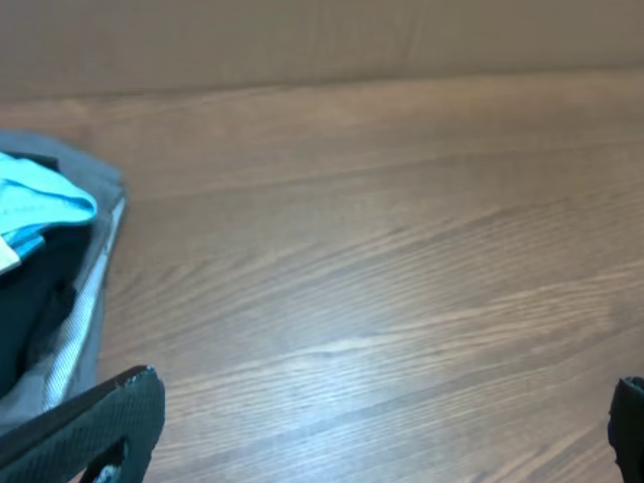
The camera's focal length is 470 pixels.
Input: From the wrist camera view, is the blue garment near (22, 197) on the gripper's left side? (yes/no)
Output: yes
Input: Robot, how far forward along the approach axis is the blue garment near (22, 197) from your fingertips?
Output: About 26.9 centimeters.
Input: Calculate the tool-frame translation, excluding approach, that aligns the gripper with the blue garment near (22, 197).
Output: 29.1 centimeters to the left, 6.9 centimeters down.
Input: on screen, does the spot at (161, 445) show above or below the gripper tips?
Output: Below.
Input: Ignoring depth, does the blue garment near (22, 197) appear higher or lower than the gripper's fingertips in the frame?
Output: Higher.
